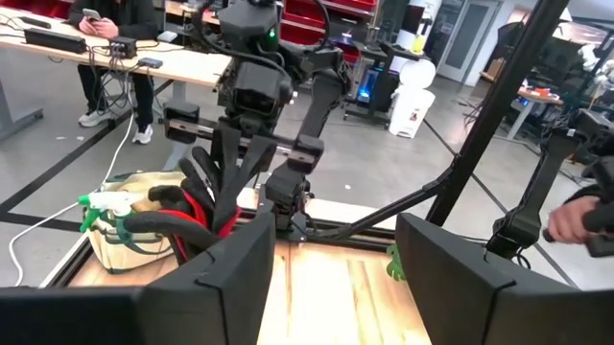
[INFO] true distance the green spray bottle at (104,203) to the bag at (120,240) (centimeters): 7
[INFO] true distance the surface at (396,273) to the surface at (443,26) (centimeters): 608
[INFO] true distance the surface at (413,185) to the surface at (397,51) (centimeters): 167
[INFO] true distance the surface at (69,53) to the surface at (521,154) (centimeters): 532
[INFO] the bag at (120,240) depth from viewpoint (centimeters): 51
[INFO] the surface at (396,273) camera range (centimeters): 64
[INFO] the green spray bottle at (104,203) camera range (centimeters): 50
